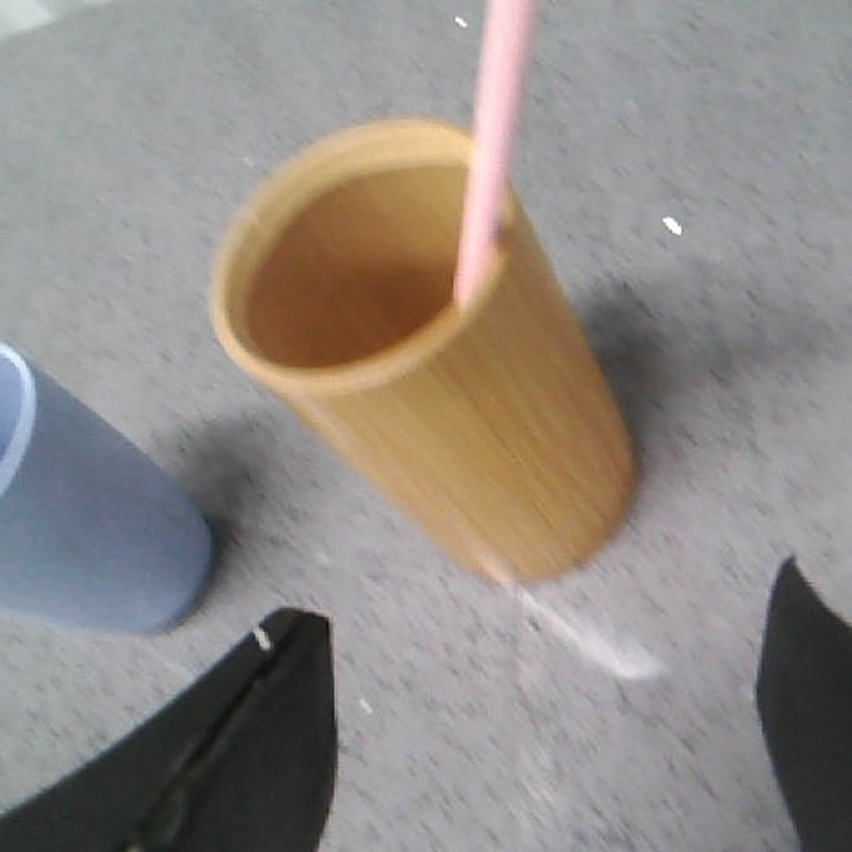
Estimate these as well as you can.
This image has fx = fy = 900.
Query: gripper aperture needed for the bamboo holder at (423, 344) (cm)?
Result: About 7.1 centimetres.
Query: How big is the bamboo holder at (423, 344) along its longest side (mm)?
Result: About 150 millimetres.
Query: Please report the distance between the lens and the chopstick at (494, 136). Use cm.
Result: About 18.3 centimetres.
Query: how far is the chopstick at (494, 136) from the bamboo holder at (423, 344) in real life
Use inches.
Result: About 1.9 inches.
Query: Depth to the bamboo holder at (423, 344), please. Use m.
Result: About 0.201 metres.
